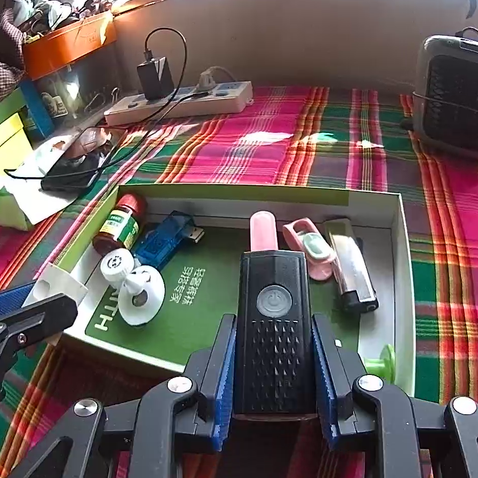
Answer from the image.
> Is the breadth of the round power button smaller than 28 millimeters? Answer yes or no.
Yes.
> How far off is the round power button from whoever took this picture? Reply in plain English.
Roughly 112 millimeters.
> In three-dimensional space, how far apart are the power strip at [228, 97] and the round power button at [273, 302]? Reply in plain English.
Roughly 378 millimeters.
> Give me the range from the camera to the power strip. Reply in plain English.
About 406 millimeters.
